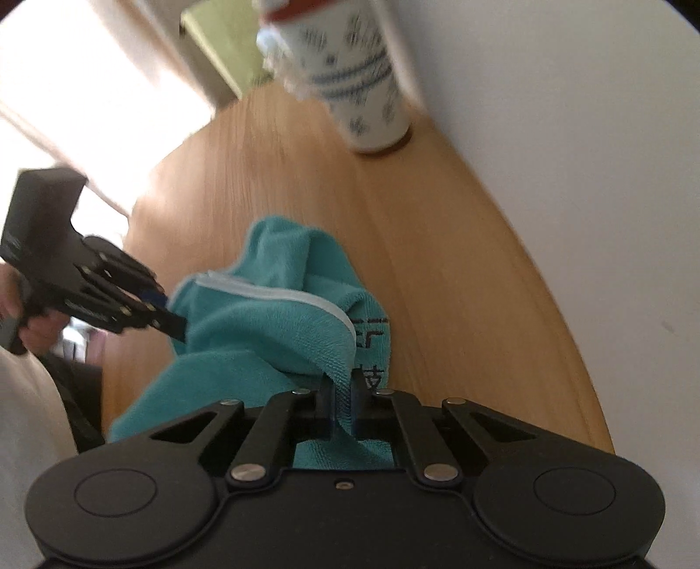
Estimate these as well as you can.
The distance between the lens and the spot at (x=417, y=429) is 2.9 inches.
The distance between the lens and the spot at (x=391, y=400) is 3.7 inches.
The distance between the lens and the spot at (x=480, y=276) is 8.4 inches.
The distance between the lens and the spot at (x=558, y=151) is 4.9 inches.
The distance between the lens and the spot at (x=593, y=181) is 4.3 inches.
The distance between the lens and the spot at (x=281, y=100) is 16.6 inches.
